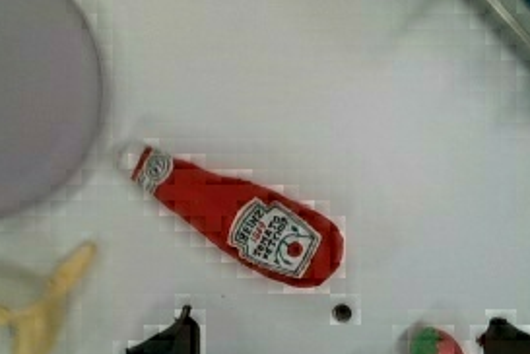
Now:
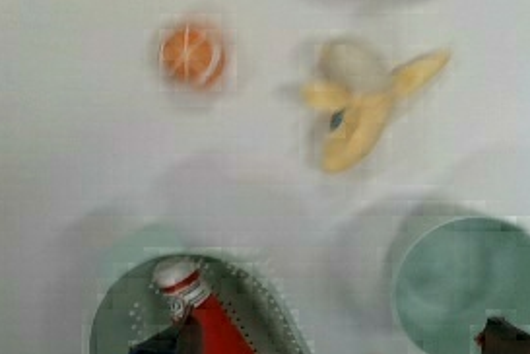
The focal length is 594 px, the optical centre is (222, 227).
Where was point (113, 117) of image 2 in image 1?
out of view
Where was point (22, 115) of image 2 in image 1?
out of view
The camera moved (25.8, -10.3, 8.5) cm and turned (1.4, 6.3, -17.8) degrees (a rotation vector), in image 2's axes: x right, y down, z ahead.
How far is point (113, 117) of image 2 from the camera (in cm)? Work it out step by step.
In image 1: out of view, so can't triangulate
Depth ≈ 53.1 cm
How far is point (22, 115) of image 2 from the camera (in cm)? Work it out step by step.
In image 1: out of view, so can't triangulate
Depth ≈ 52.6 cm
